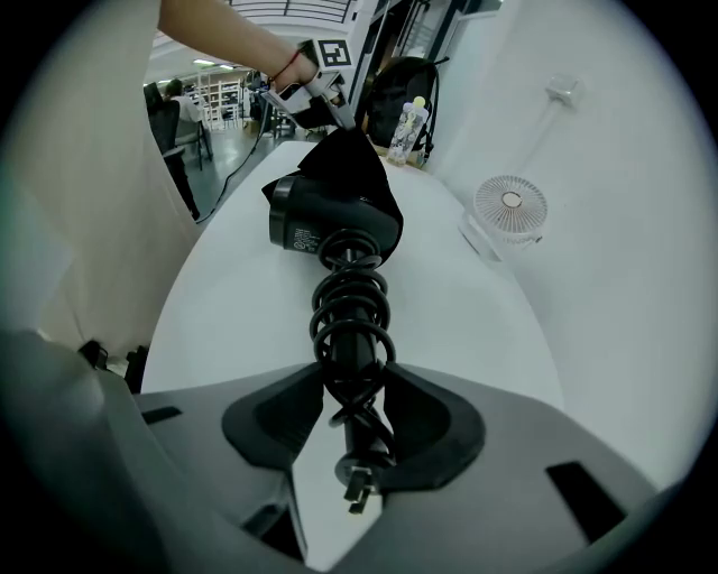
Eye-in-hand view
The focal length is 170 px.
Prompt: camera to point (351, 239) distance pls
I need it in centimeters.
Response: Maybe 14.4 cm.

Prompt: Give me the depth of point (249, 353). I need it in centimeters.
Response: 11.7 cm, roughly.

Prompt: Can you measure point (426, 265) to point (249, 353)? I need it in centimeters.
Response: Just about 24.3 cm.

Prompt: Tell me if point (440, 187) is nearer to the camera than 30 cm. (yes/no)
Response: no

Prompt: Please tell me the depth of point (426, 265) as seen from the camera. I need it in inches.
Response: 9.5 in from the camera.

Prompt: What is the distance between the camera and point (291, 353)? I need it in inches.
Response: About 5.0 in.

